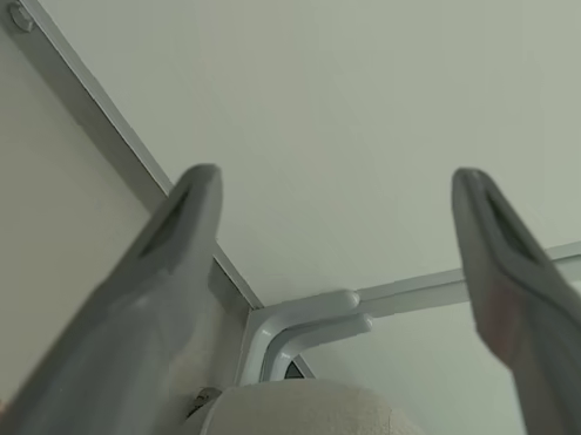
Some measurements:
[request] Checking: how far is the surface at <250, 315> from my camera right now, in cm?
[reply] 100.9 cm.
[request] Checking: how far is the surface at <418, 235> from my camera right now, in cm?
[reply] 83.9 cm.
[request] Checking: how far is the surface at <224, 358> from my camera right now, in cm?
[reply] 97.8 cm.
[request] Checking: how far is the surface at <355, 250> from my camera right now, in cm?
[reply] 87.2 cm.
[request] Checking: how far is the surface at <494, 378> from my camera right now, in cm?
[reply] 102.3 cm.
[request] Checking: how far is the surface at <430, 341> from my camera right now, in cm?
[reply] 98.0 cm.
